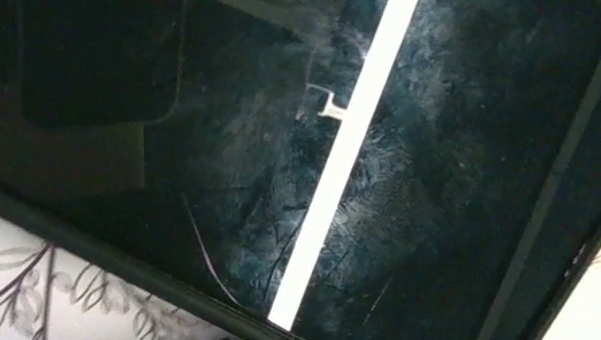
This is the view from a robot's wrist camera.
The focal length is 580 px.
> From the camera's point of view, how much farther is the spot at [448, 51] than the spot at [4, 53]? Tell me briefly.
By about 1.0 inches.
> What is the depth value of the spot at [463, 329]? Answer in a sentence.
It's roughly 4.1 inches from the lens.
> If you measured straight from the spot at [448, 51] to the spot at [4, 53] with a ruler, what would you get? Tell me briefly.
~2.6 inches
> How far does the camera sit from the spot at [464, 124]? Answer in a sentence.
It's 3.9 inches away.
> From the camera, how far is the spot at [322, 157]? Answer in a sentence.
It's roughly 3.5 inches from the lens.
